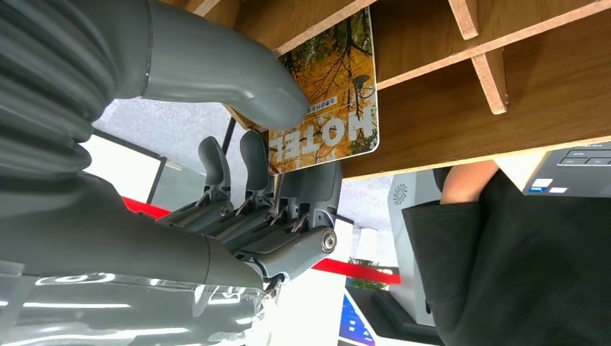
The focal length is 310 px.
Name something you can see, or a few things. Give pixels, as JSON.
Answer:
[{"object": "wooden organizer", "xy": [504, 122]}, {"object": "card", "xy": [332, 109]}]

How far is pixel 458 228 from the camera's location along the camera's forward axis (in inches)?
22.17
